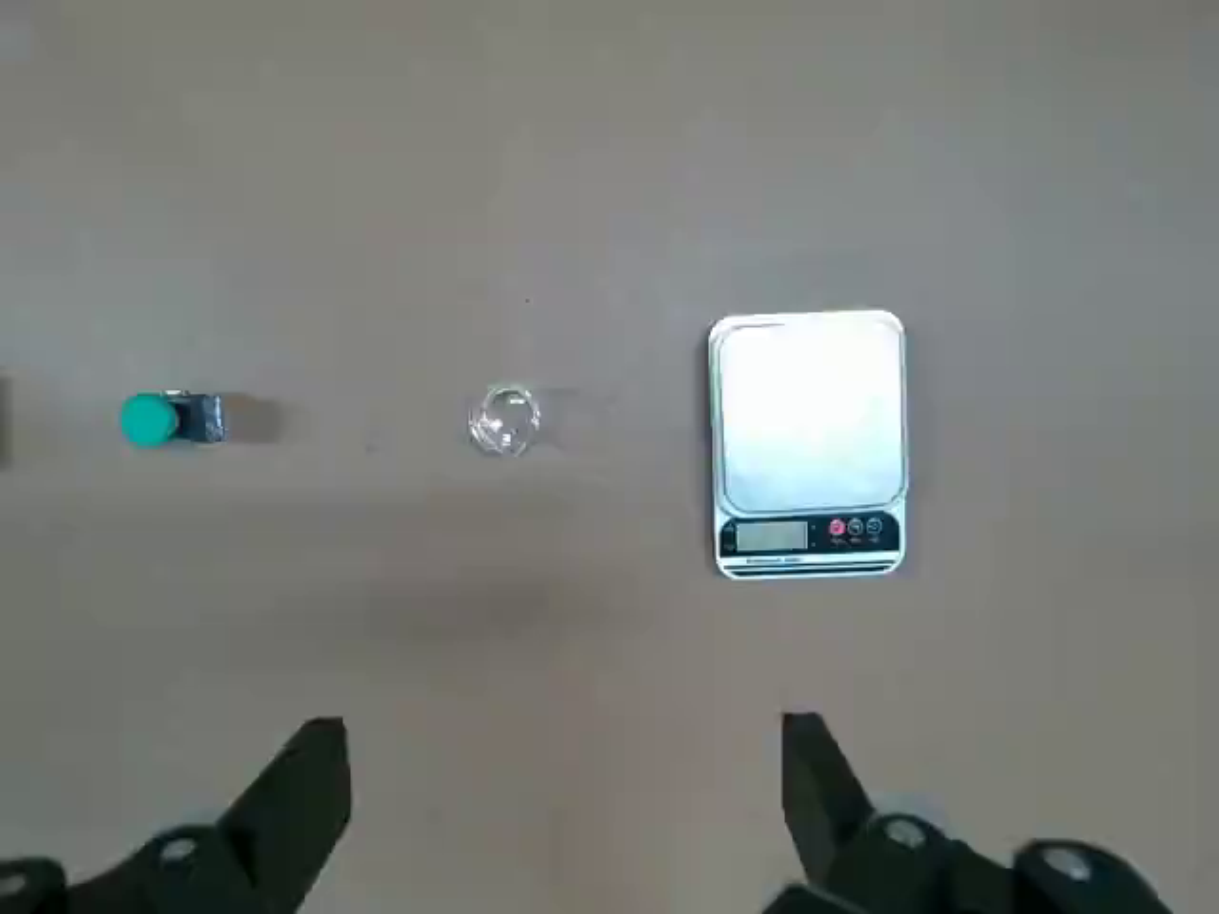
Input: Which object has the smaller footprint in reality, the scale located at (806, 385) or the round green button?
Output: round green button
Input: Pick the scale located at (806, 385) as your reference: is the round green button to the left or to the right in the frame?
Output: left
